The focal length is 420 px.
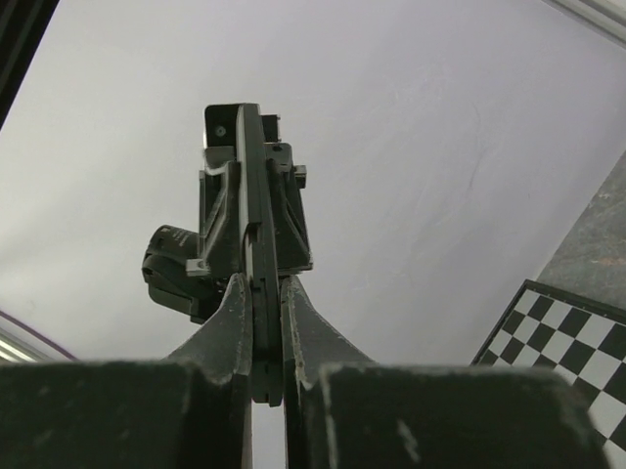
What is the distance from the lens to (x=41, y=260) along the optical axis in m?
0.758

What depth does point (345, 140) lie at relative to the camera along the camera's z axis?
0.740 metres

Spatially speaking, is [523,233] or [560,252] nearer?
[560,252]

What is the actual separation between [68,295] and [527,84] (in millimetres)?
900

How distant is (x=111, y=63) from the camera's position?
717mm

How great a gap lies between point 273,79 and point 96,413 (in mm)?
752

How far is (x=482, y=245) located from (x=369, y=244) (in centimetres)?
19.6

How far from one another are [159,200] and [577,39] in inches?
29.62

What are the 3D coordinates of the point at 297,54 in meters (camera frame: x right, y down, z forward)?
(-0.027, -0.308, 0.721)

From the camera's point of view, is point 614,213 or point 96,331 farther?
point 96,331

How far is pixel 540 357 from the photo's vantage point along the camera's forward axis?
0.553 meters

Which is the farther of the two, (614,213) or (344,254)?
(344,254)

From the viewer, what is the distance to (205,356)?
79 millimetres

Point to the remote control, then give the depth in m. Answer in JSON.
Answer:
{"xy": [252, 195], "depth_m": 0.164}

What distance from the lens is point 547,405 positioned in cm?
3.4

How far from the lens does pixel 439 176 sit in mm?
750

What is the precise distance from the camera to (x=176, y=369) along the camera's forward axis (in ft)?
0.129

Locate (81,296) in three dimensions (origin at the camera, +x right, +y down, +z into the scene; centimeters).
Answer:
(-44.1, 11.8, 76.7)
